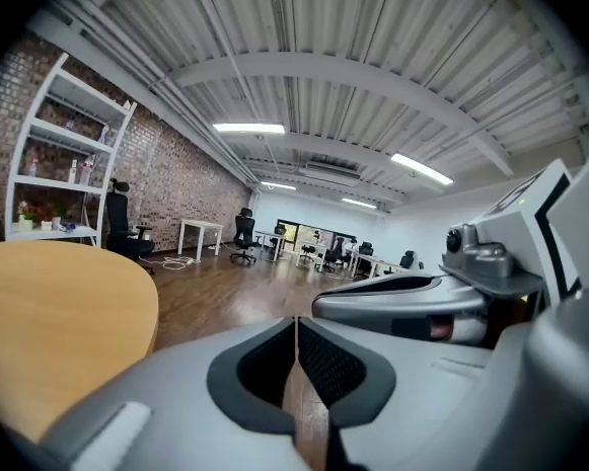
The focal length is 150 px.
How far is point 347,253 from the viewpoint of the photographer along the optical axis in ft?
16.509

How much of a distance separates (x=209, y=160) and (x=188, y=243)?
205.7 cm

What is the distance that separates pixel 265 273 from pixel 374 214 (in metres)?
4.262

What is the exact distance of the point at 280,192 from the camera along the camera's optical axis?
212.54 inches

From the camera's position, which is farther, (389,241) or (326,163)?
(389,241)

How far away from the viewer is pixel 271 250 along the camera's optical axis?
5.670 m

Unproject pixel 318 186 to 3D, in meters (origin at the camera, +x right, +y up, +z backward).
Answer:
(0.825, 1.660, -5.078)

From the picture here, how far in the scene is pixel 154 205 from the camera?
2082 millimetres

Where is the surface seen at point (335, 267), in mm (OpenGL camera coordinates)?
(1383, -1102, -5062)

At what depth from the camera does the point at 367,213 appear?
5122 millimetres

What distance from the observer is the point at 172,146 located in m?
2.123

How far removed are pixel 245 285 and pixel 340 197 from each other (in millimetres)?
4139

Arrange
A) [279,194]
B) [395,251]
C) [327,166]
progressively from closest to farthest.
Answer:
[327,166] < [395,251] < [279,194]

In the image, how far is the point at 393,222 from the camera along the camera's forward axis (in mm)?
4685

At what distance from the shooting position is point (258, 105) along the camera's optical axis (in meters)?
2.158

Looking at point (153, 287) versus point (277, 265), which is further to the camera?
point (277, 265)

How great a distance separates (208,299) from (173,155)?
2.622m

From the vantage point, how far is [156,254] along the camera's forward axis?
2282mm

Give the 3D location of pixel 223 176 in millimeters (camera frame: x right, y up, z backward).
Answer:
(-2028, 1706, -4049)

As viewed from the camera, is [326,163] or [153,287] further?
[326,163]

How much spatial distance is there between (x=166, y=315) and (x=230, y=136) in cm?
340.6

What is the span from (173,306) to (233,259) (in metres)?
2.249

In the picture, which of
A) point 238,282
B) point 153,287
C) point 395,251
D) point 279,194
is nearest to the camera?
point 153,287
